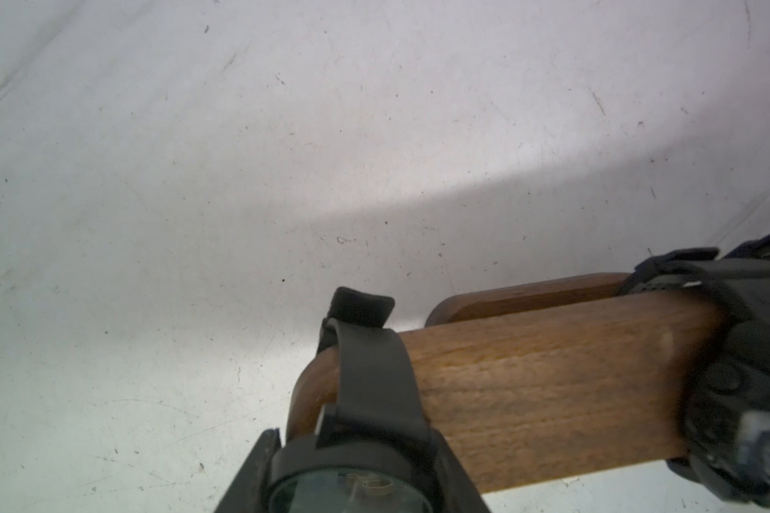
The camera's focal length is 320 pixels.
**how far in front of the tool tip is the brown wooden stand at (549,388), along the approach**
0.010 meters

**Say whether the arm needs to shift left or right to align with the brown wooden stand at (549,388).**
right

